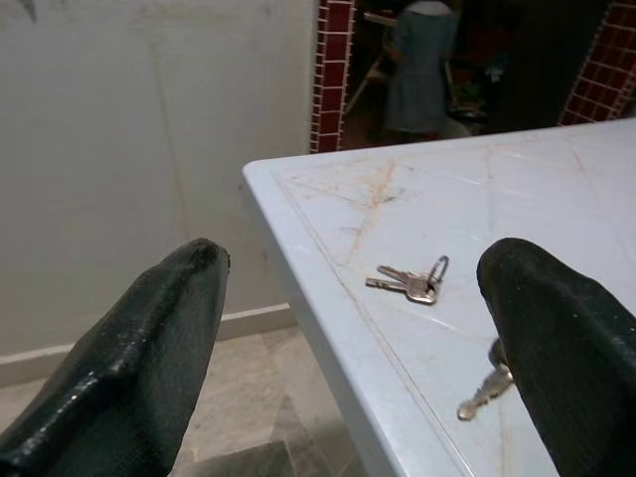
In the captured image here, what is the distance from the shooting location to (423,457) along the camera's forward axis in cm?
18.9

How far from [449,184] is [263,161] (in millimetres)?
198

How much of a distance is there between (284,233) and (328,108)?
55.7 cm

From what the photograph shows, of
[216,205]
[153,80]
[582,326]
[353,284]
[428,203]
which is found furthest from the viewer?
[216,205]

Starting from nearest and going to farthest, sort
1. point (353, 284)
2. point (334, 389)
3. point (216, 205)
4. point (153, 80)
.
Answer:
point (334, 389), point (353, 284), point (153, 80), point (216, 205)

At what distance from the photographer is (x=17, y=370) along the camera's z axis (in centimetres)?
91.8

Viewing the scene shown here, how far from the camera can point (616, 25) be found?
3.373 ft

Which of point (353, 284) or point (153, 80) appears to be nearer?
point (353, 284)

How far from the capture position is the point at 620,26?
3.349 feet

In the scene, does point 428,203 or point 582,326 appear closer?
point 582,326

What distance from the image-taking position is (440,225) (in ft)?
1.161

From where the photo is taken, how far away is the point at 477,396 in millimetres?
216

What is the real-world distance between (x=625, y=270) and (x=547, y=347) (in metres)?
0.315

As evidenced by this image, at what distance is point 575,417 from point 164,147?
32.69 inches

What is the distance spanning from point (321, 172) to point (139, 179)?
53.4 centimetres

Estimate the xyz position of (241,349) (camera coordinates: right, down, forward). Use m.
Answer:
(-0.192, 0.302, 1.055)

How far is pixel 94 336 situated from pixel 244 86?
0.794 m

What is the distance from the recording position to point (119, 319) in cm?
6.5

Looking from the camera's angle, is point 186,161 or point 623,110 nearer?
point 186,161

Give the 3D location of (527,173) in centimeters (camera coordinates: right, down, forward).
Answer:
(24.1, -6.9, 45.2)

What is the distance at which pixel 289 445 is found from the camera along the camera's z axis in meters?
0.874

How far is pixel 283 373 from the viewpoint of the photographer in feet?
3.297

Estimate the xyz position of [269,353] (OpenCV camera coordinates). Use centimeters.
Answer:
(-11.8, 31.1, 105.0)
